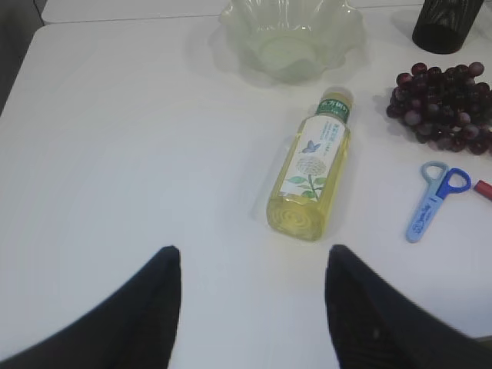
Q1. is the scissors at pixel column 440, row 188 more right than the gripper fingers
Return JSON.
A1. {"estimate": true}

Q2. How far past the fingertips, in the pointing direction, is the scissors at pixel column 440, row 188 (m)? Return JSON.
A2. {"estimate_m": 0.293}

